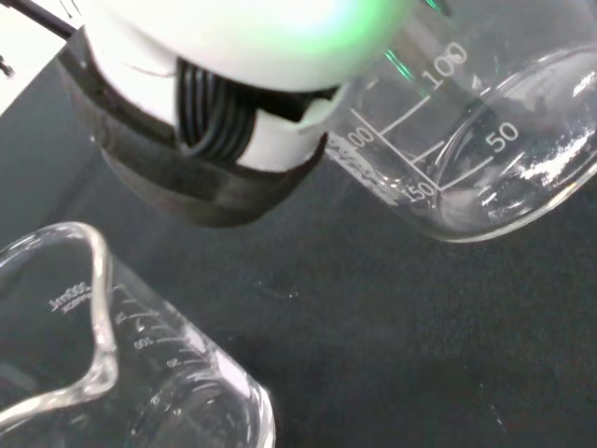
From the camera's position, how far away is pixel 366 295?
0.234m

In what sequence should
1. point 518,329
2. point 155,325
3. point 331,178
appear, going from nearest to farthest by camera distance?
point 155,325 → point 518,329 → point 331,178

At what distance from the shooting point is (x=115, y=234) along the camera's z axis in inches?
13.74

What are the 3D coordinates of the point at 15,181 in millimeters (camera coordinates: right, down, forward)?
(-232, -35, 466)

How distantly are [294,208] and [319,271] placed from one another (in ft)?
0.156

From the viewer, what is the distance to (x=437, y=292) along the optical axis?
0.220 meters

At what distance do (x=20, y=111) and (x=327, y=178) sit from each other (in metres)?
0.411

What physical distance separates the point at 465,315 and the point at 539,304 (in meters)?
0.025

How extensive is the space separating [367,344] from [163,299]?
0.391 ft

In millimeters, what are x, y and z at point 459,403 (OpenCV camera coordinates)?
(52, 59, 188)

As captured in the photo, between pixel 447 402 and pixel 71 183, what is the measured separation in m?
0.328

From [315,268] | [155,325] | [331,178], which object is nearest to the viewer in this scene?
[155,325]

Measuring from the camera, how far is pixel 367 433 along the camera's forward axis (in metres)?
0.195

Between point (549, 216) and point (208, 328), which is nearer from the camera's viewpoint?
point (549, 216)

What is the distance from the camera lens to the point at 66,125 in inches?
19.46

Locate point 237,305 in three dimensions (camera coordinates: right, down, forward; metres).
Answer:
(-0.029, 0.037, 0.263)

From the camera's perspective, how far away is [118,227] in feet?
1.156

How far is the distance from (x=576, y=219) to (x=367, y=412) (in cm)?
10.4

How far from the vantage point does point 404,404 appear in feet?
0.643

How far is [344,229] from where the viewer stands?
26.4 centimetres

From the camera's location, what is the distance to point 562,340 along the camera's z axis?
0.187 m

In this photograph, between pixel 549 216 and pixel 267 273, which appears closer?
pixel 549 216

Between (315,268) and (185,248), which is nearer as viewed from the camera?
(315,268)
